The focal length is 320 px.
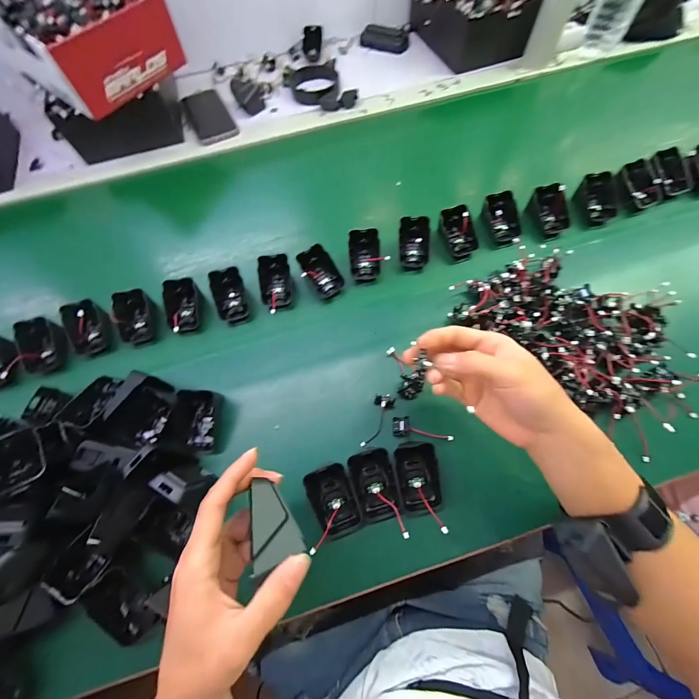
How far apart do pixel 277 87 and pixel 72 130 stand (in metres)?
0.37

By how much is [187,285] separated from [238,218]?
1.613 feet

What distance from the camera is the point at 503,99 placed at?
718 mm

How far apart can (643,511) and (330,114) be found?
2.346ft

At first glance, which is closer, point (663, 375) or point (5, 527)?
point (5, 527)

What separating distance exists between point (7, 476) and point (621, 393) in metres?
0.63

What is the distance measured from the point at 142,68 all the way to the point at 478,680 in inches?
35.66

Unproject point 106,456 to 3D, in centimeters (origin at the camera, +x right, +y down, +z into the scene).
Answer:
(-26.3, 11.6, 34.1)

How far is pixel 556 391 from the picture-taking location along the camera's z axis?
0.25 meters

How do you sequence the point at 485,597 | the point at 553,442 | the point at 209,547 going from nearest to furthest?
the point at 209,547 < the point at 553,442 < the point at 485,597

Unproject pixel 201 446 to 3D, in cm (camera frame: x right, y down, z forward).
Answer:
(-17.1, 11.2, 36.5)

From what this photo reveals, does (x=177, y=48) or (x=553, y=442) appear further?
(x=177, y=48)

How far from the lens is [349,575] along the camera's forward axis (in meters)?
0.33

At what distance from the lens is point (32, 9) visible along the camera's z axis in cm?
41.3

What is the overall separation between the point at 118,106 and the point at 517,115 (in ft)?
2.60

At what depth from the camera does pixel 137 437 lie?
368mm

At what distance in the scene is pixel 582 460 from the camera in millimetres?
249

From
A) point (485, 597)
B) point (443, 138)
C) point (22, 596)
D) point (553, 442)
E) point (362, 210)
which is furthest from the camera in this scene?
point (362, 210)

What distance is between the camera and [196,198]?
0.73 m

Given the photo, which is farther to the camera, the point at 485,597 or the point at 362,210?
the point at 362,210

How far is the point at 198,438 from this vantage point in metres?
0.38

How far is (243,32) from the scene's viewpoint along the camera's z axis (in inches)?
27.61

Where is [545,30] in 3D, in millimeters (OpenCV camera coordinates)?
(371, -603, 596)
